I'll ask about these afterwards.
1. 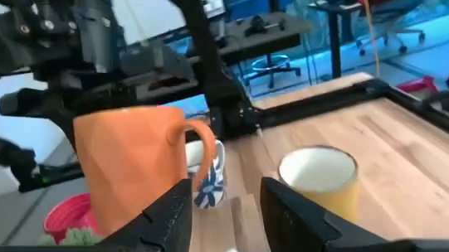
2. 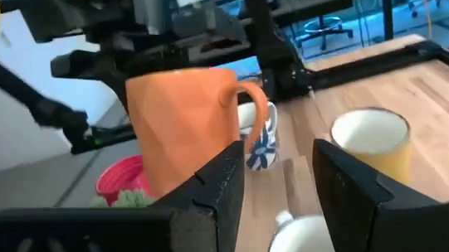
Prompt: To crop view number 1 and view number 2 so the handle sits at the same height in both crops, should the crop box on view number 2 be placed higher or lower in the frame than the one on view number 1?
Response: higher

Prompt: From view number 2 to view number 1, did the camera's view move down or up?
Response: up

